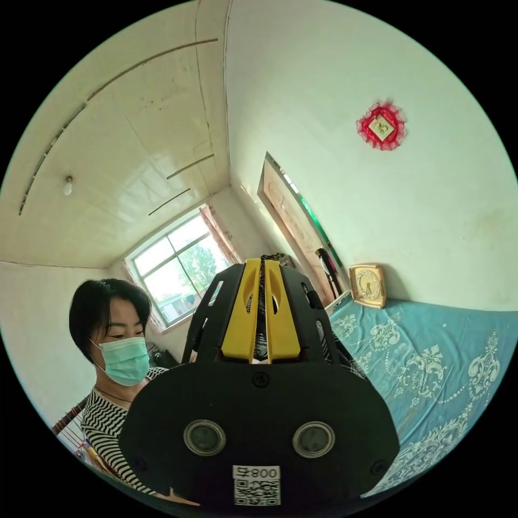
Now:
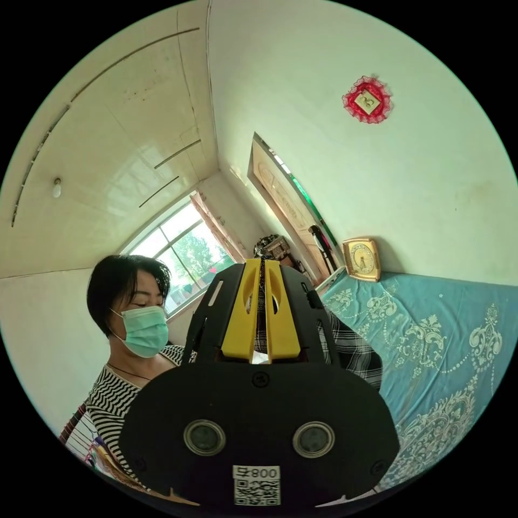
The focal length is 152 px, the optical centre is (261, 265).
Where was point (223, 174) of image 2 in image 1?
[233, 189]
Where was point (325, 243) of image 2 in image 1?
[331, 266]
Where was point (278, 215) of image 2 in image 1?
[285, 235]
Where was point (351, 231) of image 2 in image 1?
[358, 256]
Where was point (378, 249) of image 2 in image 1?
[384, 276]
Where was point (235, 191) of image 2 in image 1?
[244, 207]
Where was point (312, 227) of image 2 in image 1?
[319, 250]
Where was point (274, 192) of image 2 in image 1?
[283, 212]
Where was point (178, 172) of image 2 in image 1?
[190, 184]
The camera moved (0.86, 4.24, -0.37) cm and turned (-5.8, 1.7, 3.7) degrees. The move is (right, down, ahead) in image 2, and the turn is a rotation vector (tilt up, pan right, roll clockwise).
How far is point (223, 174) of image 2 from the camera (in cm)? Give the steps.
Same point in image 1: (233, 189)
Lens distortion: too large to triangulate
Estimated depth ≈ 326.4 cm
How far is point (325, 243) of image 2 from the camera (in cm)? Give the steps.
Same point in image 1: (331, 266)
Lens distortion: small
Corrected for the turn = (331, 266) rotated by (5.8, -1.7, -3.7) degrees = (325, 246)
Disparity in y = 246 - 243 = 3 px, too small to triangulate
Estimated depth ≈ 134.2 cm
